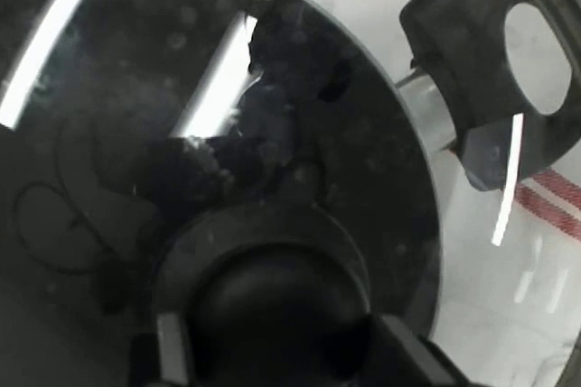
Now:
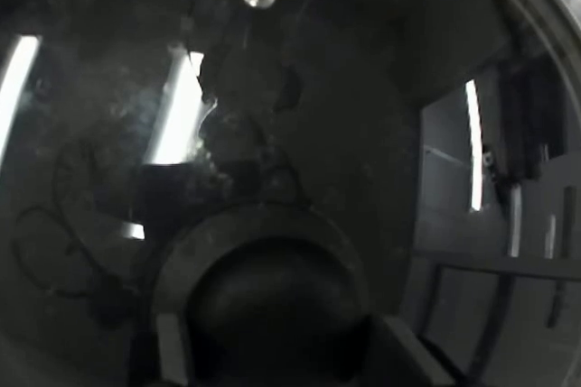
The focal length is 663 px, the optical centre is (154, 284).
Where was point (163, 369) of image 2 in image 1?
on the gripper
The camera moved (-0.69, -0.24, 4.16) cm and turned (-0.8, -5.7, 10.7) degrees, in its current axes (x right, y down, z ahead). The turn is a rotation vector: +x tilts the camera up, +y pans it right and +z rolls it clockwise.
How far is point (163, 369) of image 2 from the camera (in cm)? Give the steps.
Match in image 1: it moves with the camera, so can't triangulate
Depth ≈ 13.9 cm
